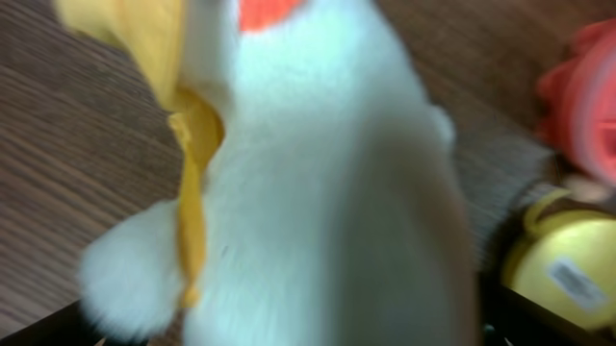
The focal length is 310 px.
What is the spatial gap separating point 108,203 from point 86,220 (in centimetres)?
1.4

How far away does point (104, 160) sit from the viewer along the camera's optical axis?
11.7 centimetres

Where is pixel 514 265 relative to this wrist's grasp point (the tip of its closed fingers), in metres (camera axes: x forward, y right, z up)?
(0.020, 0.078, -0.001)

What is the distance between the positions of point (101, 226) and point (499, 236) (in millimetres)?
160

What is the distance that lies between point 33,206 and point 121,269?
0.109 m

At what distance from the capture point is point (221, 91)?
6.9 cm

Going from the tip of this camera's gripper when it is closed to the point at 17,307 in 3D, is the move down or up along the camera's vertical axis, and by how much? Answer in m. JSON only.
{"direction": "down", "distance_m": 0.030}

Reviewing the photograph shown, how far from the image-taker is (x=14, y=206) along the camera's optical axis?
0.419 feet

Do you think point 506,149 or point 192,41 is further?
point 506,149

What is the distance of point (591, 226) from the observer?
10.6cm

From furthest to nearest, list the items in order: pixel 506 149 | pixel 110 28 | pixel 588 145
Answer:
pixel 506 149 → pixel 588 145 → pixel 110 28

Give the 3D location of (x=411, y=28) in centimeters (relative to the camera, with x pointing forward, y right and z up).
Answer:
(9.5, 3.1, 4.5)

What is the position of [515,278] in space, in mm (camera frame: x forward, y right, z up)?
(115, 76, -39)

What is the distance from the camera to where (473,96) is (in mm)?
102

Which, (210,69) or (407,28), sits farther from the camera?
(407,28)

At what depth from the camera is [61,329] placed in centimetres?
6.1

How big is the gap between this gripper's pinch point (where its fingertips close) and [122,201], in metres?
0.082

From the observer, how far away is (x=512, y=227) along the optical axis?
118mm

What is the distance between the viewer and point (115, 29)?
6.1 centimetres

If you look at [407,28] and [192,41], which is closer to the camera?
[192,41]

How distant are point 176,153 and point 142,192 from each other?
0.077 feet

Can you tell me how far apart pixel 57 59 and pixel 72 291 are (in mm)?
104

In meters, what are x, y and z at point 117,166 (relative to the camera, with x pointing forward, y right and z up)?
(0.118, -0.073, 0.003)

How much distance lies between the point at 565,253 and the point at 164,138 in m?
0.149

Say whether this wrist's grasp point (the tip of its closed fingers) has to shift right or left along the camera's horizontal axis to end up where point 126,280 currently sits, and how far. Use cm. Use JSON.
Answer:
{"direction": "left", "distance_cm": 3.1}

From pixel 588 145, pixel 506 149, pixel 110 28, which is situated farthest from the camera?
pixel 506 149

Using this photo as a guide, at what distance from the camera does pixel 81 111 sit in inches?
4.38
